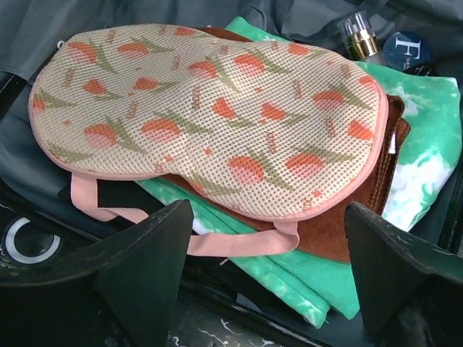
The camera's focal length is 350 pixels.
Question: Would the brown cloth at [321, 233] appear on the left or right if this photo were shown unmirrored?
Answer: Right

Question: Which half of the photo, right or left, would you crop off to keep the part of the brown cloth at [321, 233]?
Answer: Left

